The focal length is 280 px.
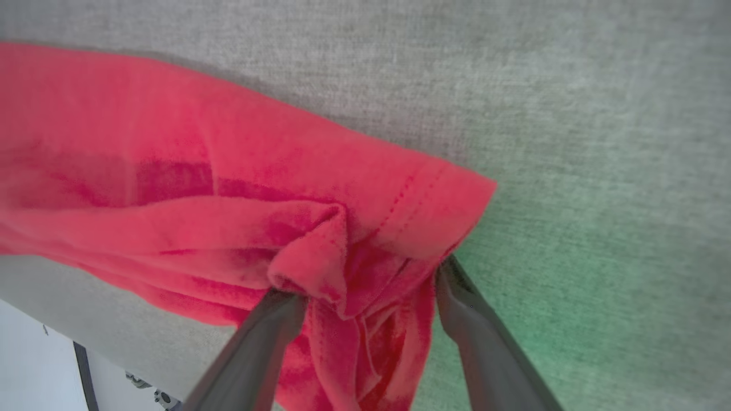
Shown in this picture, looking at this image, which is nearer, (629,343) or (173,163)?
(629,343)

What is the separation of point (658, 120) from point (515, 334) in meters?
0.069

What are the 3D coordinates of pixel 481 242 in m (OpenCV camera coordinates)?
(0.035, 0.011, 0.084)

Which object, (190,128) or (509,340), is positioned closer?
(509,340)

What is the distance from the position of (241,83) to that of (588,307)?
0.417ft

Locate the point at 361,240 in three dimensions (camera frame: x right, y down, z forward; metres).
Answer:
(-0.001, 0.011, 0.088)

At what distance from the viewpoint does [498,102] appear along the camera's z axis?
73 millimetres

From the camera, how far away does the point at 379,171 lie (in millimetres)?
80

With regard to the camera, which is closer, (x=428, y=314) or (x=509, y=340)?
(x=509, y=340)

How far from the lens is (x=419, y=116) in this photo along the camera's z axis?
80 millimetres

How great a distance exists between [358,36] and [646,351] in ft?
0.401

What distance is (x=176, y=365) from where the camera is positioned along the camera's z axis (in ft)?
0.535

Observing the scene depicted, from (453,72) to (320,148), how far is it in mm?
42

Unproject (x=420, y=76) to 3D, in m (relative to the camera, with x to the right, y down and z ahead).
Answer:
(0.015, -0.035, 0.077)

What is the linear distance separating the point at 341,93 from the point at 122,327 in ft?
0.661

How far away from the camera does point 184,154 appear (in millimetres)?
103

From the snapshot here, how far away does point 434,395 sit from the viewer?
4.18 inches

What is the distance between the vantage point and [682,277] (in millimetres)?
70

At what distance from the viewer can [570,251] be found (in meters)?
0.077

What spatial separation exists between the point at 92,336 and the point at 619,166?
11.80 inches

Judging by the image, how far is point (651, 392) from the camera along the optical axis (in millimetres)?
80
